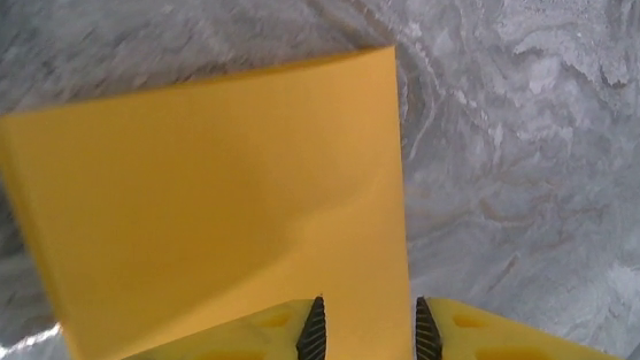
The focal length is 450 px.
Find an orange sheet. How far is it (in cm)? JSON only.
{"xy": [180, 209], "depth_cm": 9.8}
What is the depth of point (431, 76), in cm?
14.6
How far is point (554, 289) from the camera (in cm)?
25.7
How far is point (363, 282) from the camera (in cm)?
14.4
